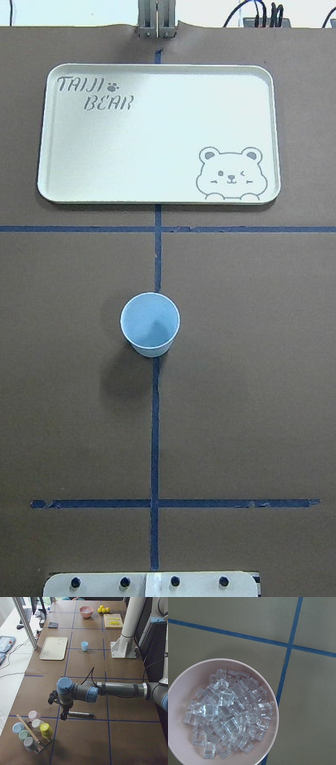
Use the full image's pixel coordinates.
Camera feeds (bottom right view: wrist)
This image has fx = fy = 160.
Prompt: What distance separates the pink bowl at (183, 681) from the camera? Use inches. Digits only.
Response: 11.9

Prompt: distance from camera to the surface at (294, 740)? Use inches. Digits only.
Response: 14.1

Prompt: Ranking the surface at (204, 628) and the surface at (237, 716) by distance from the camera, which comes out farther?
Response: surface at (204, 628)

